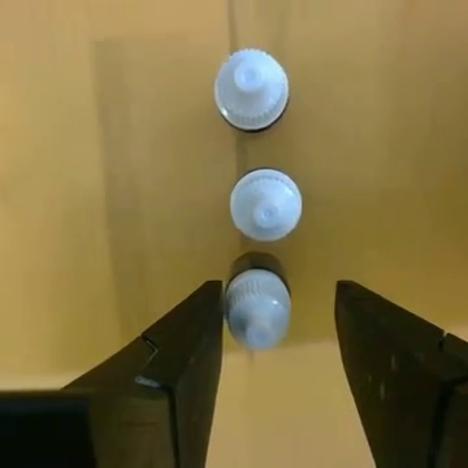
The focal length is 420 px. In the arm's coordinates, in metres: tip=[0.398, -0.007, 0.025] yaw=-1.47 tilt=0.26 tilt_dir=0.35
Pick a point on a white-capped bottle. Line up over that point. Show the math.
White-capped bottle: at (256, 299)
Spot straight below the gripper: (286, 303)
Error right in the picture ≈ -0.008 m
Error up in the picture ≈ 0.003 m
Picture right, in the arm's axes = (cos(yaw), sin(yaw)) = (cos(-1.47), sin(-1.47)) = (0.101, -0.995)
Picture up, in the arm's axes = (-sin(yaw), cos(yaw)) = (0.995, 0.101)
Move = error right × picture right + error up × picture up = -0.008 × (0.101, -0.995) + 0.003 × (0.995, 0.101) = (0.002, 0.008) m
New position = tip + move = (0.398, -0.007) + (0.002, 0.008) = (0.400, 0.001) m
Length of the move = √(0.002² + 0.008²) = 0.008 m
Lined up before moving (within 0.02 m)? 0.008 < 0.02, so yes
